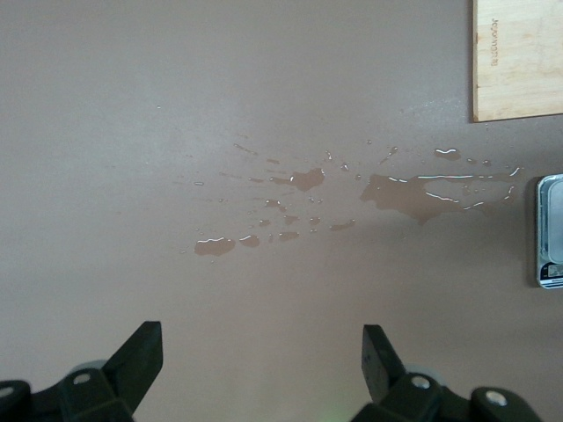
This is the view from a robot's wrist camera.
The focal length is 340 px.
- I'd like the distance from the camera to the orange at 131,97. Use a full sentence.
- I can't find the orange in this picture.
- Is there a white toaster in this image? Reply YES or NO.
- NO.
